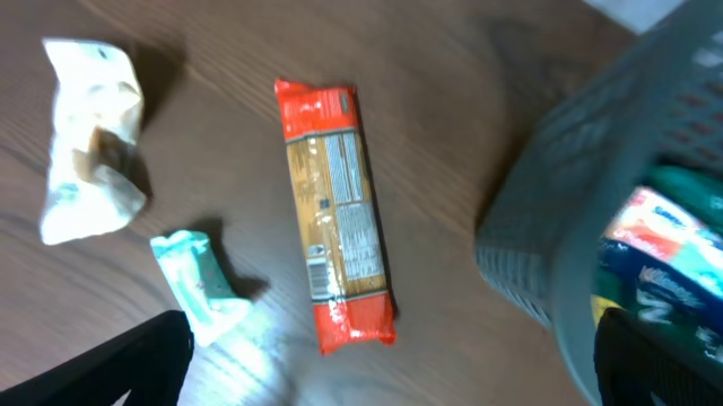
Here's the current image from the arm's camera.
the orange pasta pack located at (330, 179) length (centimetres): 28.1
the orange pasta pack located at (330, 179) width (centimetres): 8.3
depth reading for the teal packet located at (211, 305) (centimetres): 37.2
